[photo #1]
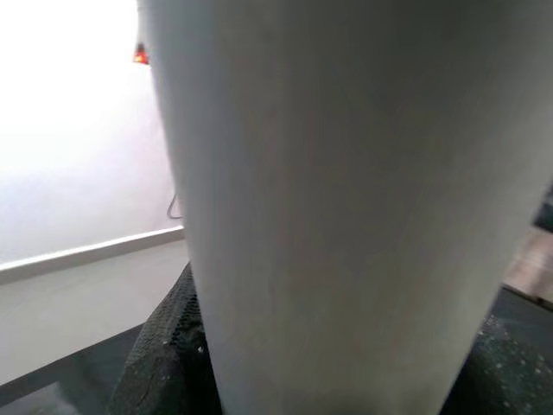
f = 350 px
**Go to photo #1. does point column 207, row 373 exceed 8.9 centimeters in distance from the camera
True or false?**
false

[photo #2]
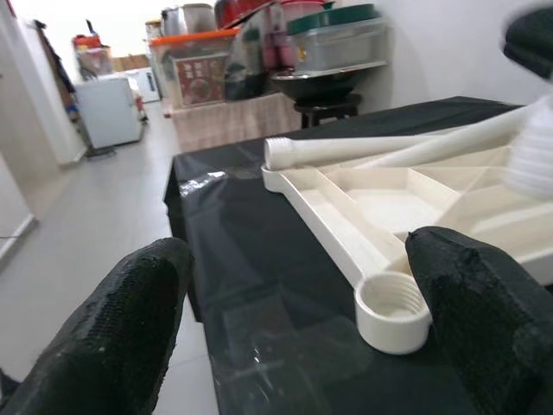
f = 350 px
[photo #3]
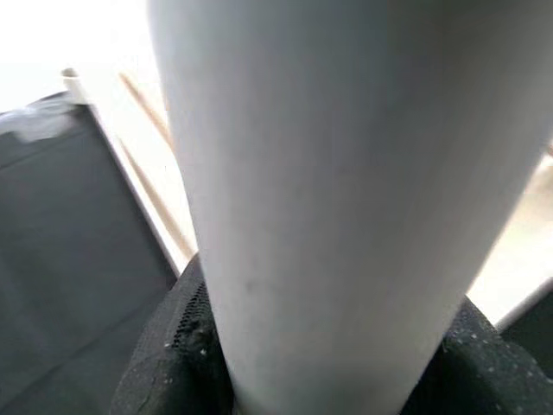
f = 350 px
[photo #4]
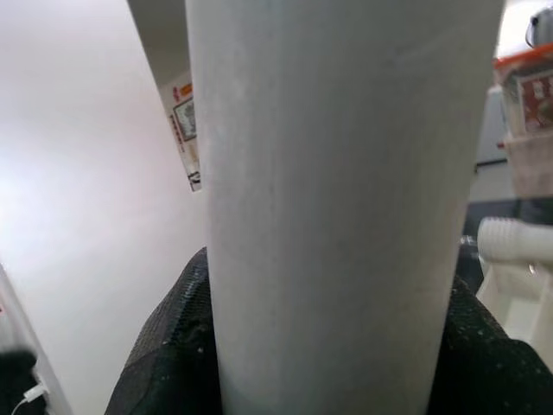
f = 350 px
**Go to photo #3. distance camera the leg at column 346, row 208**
4.2 centimeters

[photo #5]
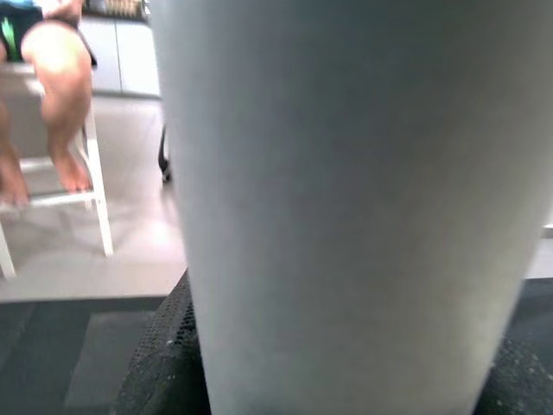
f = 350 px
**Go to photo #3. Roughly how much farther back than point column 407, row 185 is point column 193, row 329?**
2.2 centimeters

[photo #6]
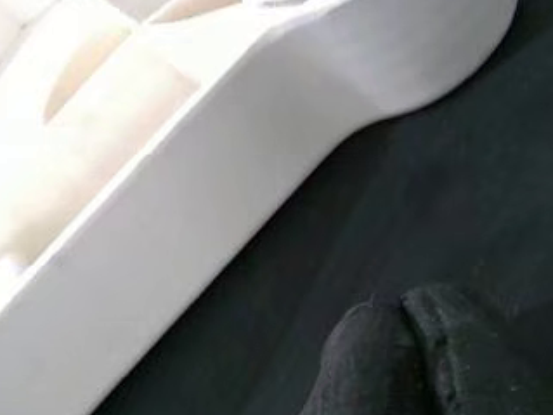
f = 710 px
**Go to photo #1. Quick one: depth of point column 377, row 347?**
5.4 centimeters

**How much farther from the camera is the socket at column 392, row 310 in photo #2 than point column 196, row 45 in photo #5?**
23.3 centimeters

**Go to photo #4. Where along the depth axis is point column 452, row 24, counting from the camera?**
4.5 centimeters

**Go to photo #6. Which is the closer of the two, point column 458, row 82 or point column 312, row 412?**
point column 312, row 412

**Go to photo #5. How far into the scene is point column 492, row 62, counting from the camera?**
3.9 centimeters

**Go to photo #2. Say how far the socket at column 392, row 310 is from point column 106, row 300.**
25.0 centimeters

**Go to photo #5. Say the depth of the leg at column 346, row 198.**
4.6 centimeters

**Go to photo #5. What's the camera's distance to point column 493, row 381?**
6.5 centimeters

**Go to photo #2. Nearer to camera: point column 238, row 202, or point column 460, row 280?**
point column 460, row 280

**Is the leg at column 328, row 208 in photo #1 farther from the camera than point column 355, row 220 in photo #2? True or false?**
false

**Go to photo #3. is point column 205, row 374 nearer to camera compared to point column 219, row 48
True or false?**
false

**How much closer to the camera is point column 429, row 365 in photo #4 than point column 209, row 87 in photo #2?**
131.4 centimeters

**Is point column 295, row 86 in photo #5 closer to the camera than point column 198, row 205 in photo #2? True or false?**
true

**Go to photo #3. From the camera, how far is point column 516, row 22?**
3.2 centimeters

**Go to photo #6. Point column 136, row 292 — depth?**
15.9 centimeters

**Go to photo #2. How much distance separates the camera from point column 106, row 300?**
6.7 centimeters

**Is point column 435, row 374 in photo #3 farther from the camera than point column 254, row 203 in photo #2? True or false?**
false

